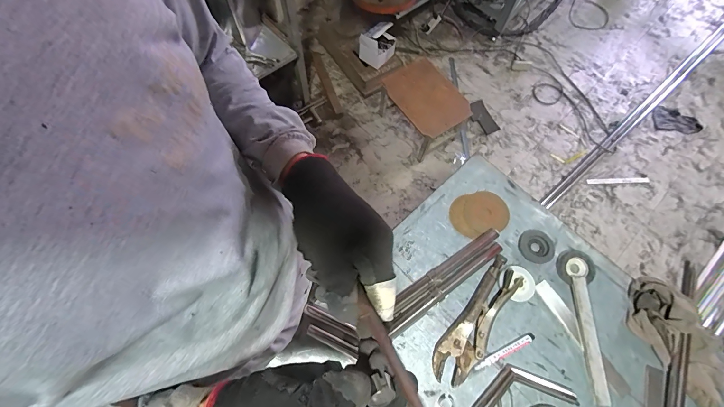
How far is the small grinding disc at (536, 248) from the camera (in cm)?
57.2
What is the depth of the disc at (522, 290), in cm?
54.9
